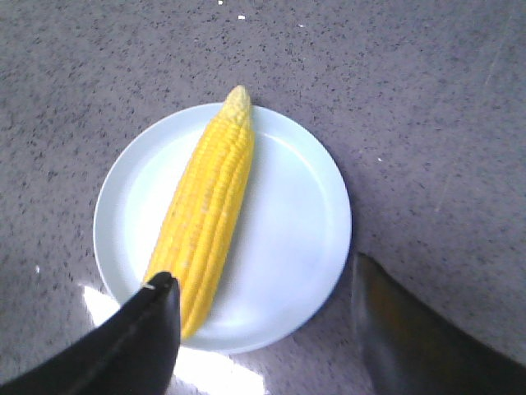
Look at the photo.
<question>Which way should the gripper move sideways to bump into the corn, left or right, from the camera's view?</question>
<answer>left</answer>
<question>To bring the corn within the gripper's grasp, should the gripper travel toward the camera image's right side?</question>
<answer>no</answer>
